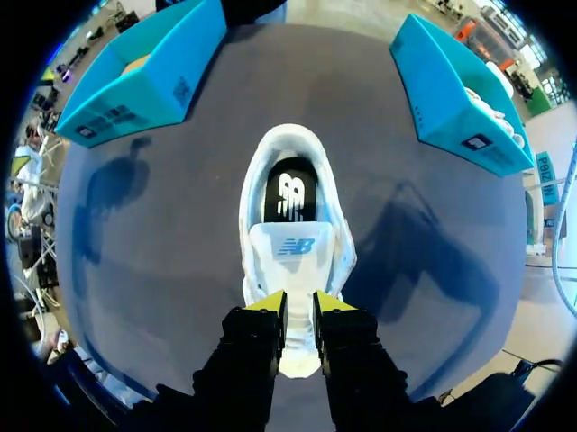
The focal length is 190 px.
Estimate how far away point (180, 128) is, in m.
0.239
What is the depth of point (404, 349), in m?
0.247
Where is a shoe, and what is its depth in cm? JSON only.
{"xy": [297, 247], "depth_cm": 13.7}
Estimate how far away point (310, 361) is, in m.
0.172
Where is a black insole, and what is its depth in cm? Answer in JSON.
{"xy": [291, 184], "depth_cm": 17.3}
